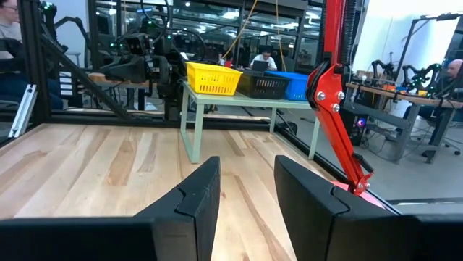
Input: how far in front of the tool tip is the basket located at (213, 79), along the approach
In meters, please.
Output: 0.430 m
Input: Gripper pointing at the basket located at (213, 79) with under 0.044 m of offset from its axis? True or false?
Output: false
